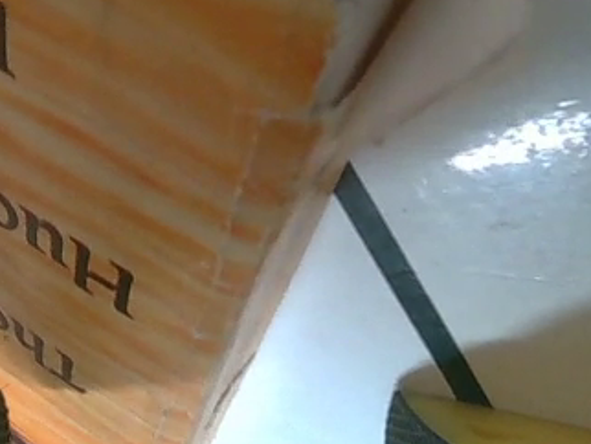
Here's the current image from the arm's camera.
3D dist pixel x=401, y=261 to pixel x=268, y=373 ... 0.034 metres
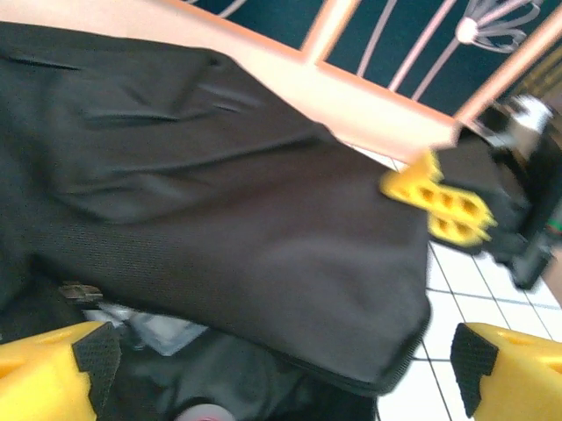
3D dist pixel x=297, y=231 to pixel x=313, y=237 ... 0.010 metres
